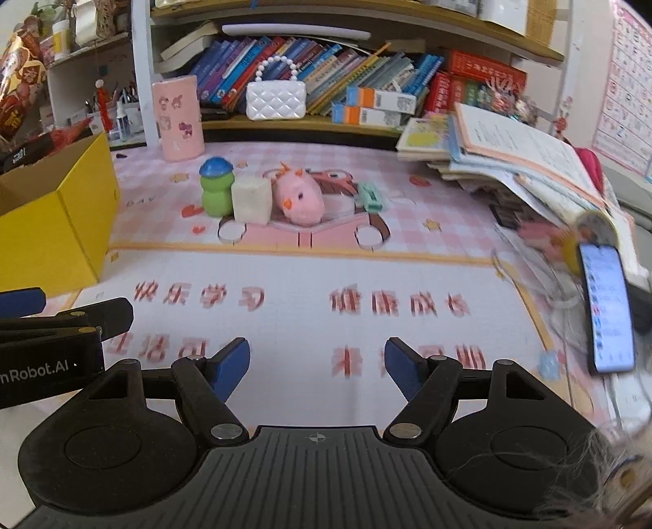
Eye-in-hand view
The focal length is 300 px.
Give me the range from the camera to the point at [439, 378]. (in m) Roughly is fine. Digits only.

0.08

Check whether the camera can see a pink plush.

yes

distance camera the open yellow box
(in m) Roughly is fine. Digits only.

0.21

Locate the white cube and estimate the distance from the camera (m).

[252, 200], 0.34 metres

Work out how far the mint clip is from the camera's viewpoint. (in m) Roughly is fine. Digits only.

0.40

